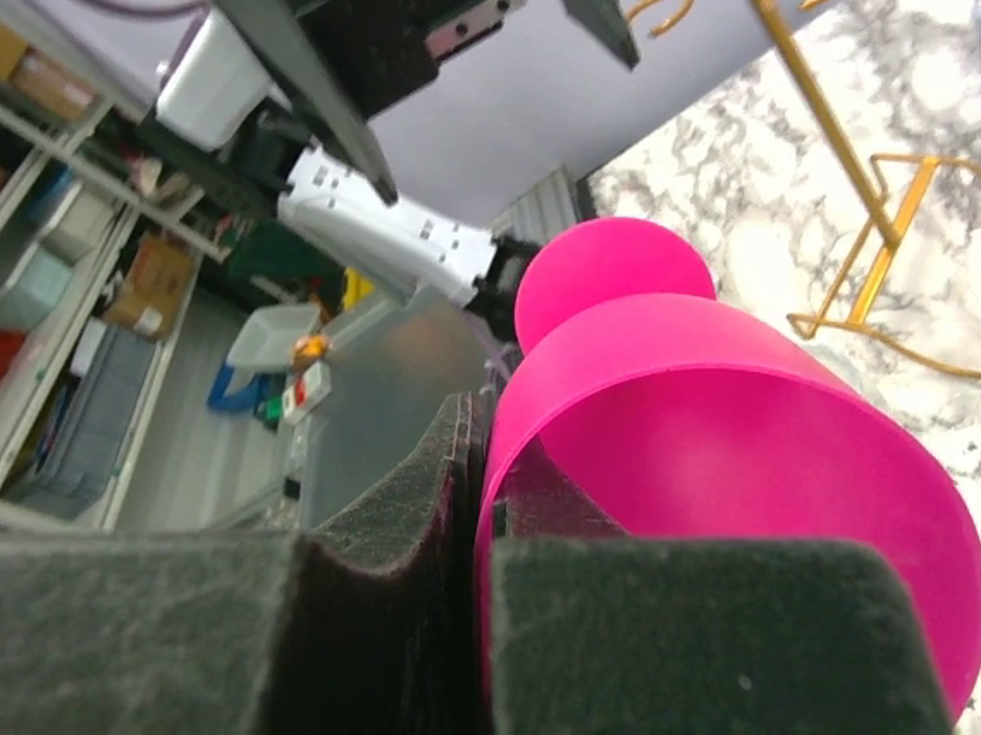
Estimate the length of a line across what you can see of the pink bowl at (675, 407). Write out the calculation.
Real span: about 7.3 cm
Opposite edges: (491, 452), (975, 533)
Apparent span = sqrt((975 - 491)^2 + (533 - 452)^2) = 491 px
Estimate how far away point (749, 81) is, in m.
0.767
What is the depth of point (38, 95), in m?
2.069
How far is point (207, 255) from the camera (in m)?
2.791
